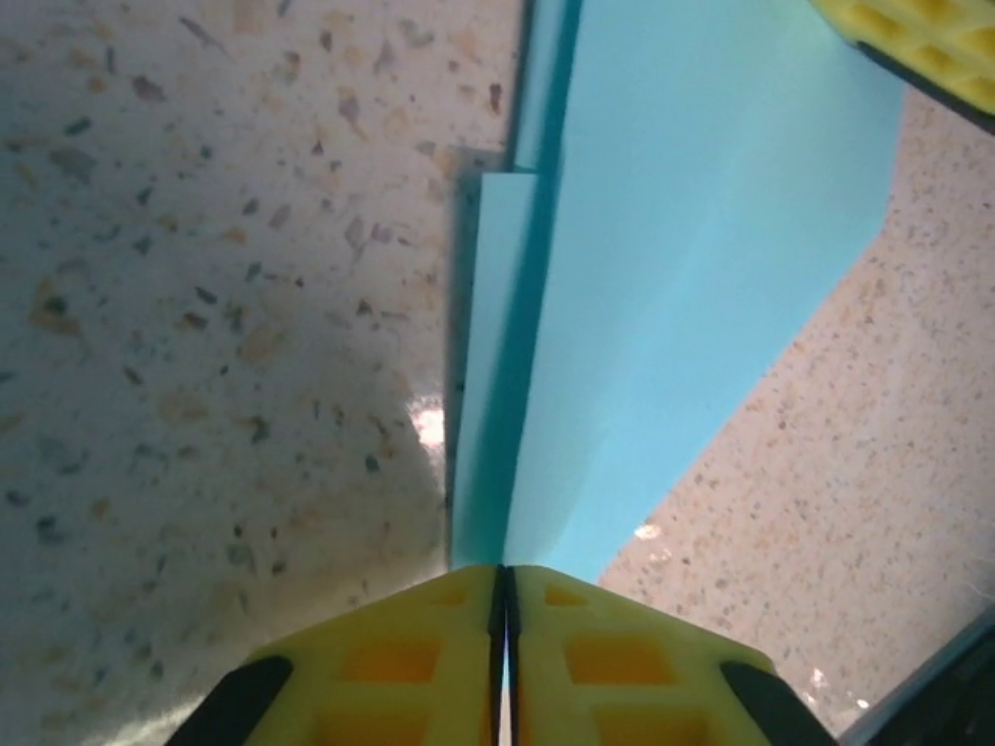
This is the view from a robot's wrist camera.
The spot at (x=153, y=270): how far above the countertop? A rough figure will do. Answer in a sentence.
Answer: The spot at (x=153, y=270) is 0.00m above the countertop.
